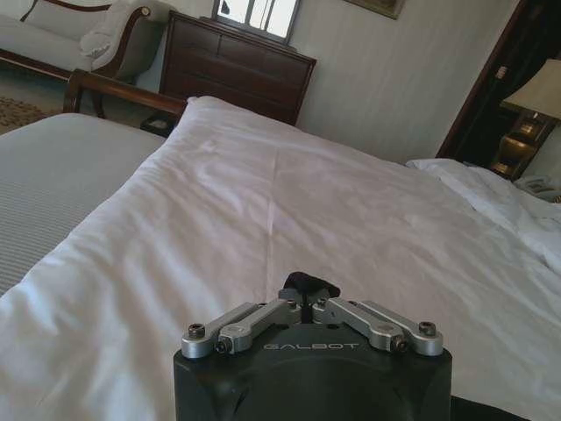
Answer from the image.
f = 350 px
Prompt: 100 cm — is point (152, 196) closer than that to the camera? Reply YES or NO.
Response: YES

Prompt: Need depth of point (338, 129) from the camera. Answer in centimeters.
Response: 342.4 cm

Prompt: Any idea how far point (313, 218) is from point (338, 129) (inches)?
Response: 112.4 in

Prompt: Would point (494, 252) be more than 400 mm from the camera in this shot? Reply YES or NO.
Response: YES

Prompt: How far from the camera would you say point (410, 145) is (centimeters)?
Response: 350.4 cm

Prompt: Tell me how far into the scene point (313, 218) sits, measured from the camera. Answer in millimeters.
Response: 747 mm

